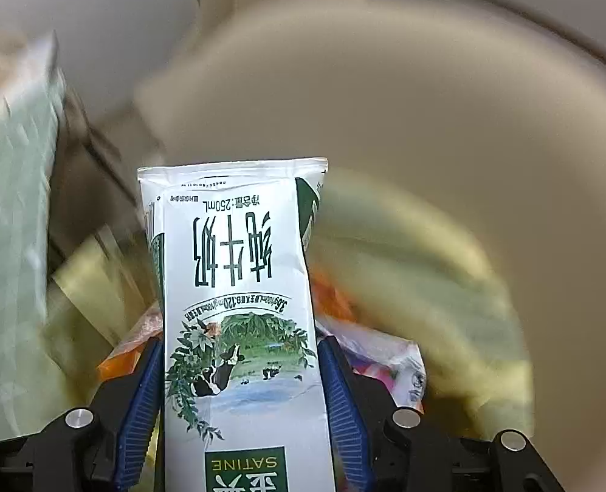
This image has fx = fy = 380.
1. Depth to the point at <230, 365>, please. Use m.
0.107
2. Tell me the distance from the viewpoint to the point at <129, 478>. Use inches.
2.5
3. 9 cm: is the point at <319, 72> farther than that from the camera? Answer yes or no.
Yes
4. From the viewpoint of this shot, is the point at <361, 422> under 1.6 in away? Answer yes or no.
No
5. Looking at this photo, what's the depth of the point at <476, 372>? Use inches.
5.3
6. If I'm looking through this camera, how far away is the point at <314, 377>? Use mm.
107
